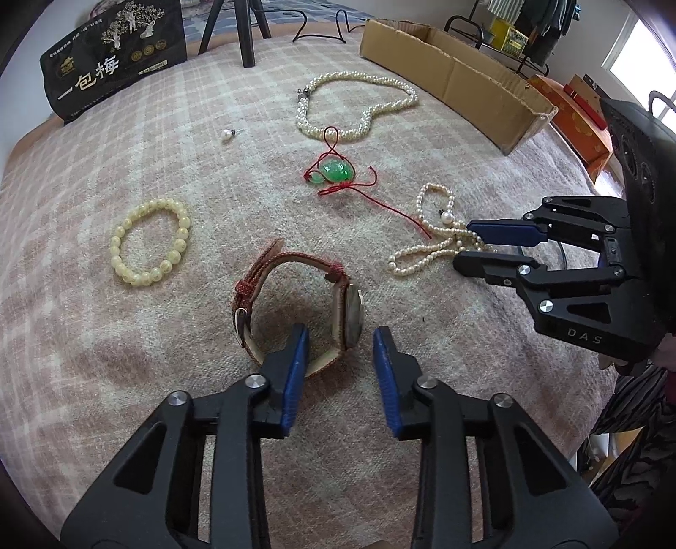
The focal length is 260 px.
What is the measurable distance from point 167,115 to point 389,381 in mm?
278

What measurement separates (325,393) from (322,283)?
56 millimetres

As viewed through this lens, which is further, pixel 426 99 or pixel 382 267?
pixel 426 99

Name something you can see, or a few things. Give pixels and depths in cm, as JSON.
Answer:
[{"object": "brown-strap watch", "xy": [296, 304], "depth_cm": 12.8}]

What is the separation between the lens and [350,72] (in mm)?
247

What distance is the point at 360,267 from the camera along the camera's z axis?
0.141m

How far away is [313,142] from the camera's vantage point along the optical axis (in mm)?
178

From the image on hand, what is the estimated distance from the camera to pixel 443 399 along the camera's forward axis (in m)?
0.066

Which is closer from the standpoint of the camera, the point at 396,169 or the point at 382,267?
the point at 382,267

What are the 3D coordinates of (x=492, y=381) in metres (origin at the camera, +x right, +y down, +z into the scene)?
(0.090, 0.068, 0.124)

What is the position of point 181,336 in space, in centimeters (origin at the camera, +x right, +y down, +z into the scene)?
(-7.9, 3.5, 11.1)

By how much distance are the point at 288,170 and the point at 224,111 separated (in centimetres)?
10.4

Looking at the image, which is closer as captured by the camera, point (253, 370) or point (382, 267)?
point (253, 370)

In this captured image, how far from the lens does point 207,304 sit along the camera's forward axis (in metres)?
0.120

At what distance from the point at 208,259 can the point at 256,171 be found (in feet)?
0.223

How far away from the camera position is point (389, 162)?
0.589 feet

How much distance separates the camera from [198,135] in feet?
0.558

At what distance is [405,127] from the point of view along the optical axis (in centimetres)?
20.5
